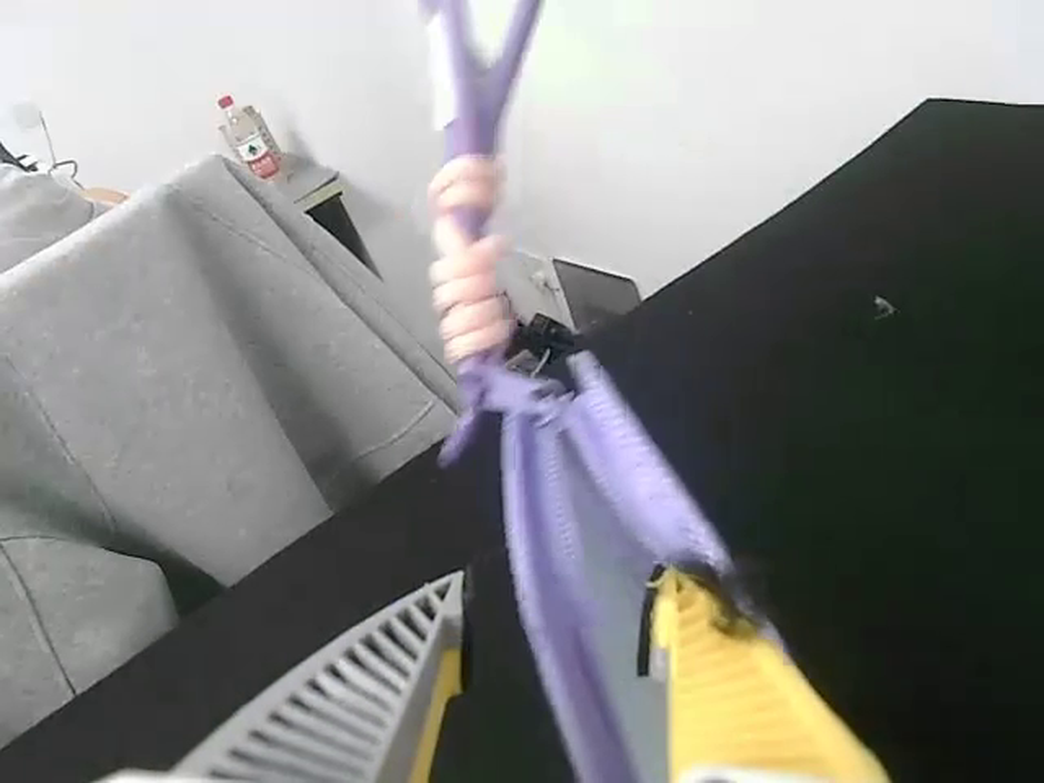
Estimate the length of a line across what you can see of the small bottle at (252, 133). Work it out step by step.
Physical size ≈ 10.1 cm
Endpoints: (230, 146), (265, 126)
Size in pixels = √((265 - 230)² + (146 - 126)²) = 40 px
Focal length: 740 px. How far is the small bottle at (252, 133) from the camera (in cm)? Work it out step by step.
Distance from the camera = focal length · physical size / size in pixels = 740 · 10.1 / 40 = 186.8 cm
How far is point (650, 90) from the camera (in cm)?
121.7
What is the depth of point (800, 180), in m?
1.045
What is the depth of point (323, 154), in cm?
192.0
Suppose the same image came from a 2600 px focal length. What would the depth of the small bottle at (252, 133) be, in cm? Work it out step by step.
Distance from the camera = focal length · physical size / size in pixels = 2600 · 10.1 / 40 = 656.5 cm
